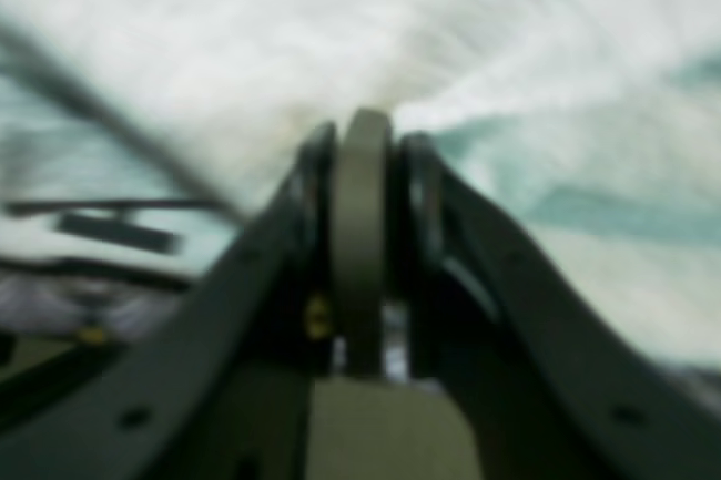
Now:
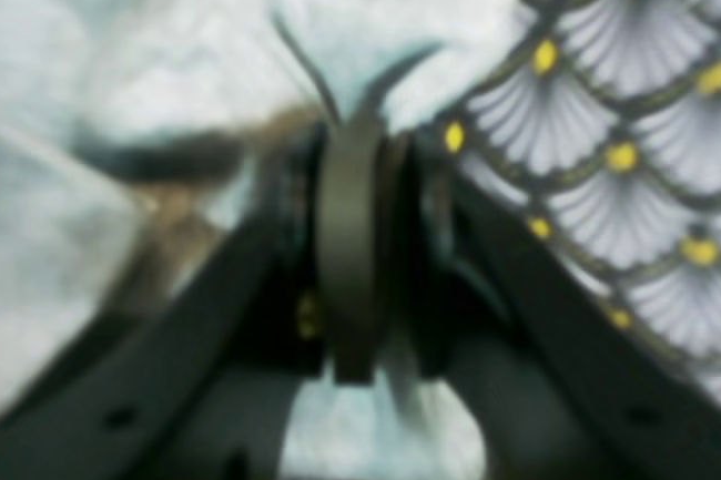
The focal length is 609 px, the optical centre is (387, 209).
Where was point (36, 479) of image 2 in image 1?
on the gripper
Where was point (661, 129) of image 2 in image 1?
out of view
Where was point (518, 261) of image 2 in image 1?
on the gripper
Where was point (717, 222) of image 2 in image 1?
out of view
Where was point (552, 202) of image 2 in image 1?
out of view
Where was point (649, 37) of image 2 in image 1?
out of view
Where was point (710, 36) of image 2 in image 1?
out of view
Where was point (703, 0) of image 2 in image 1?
out of view
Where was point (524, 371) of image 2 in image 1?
on the gripper
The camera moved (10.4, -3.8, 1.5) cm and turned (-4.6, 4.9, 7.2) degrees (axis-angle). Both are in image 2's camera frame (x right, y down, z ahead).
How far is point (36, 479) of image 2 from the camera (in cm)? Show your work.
In image 1: it moves with the camera, so can't triangulate
Depth: about 5.1 cm
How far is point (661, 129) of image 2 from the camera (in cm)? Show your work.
In image 1: out of view, so can't triangulate
Depth: about 14.1 cm
